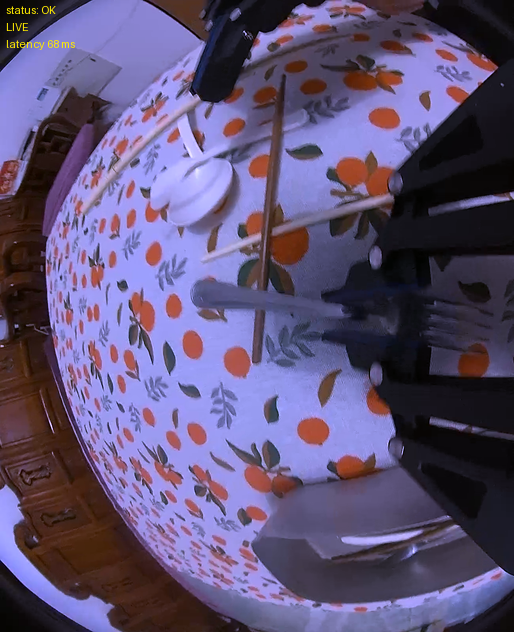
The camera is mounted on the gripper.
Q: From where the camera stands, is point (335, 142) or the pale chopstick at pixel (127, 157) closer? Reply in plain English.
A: The pale chopstick at pixel (127, 157) is closer to the camera.
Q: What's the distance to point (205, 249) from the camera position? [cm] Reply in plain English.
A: It's roughly 16.4 cm from the lens.
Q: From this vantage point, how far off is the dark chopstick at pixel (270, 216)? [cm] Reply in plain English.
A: The camera is 14.1 cm from the dark chopstick at pixel (270, 216).
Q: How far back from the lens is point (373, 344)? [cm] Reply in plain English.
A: That's 8.2 cm.
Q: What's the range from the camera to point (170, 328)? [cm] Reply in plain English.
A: Around 18.5 cm.
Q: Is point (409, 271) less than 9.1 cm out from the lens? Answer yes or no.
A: yes
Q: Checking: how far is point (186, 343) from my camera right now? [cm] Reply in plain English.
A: 17.8 cm, roughly.
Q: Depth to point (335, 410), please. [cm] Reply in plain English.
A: Its depth is about 13.3 cm.
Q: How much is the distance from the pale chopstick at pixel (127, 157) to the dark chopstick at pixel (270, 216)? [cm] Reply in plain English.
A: That's roughly 9.1 cm.
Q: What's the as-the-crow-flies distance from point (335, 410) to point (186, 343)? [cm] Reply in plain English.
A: That's roughly 11.8 cm.
